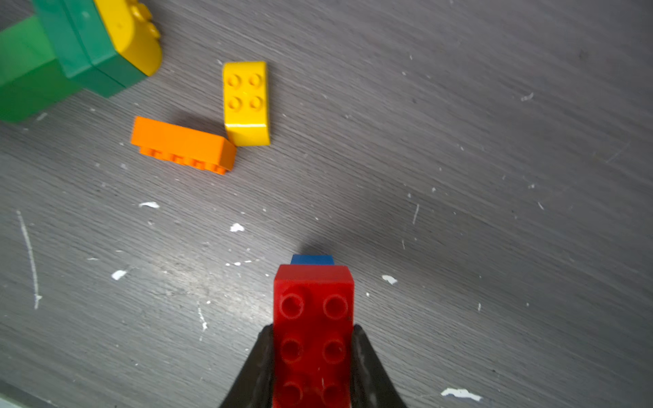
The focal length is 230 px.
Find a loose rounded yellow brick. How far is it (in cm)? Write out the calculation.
Position in the image: (247, 102)
Opposite edges: (223, 105), (268, 103)
Apparent size = sqrt((268 - 223)^2 + (105 - 103)^2) = 45 px
Physical size ≈ 3.2 cm
Distance = focal length * physical size / apparent size = 230 * 3.2 / 45 = 16.4 cm
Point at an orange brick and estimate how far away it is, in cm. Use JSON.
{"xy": [182, 145], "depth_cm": 16.0}
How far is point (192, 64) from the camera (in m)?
0.19
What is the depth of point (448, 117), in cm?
19.4
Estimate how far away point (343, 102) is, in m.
0.19
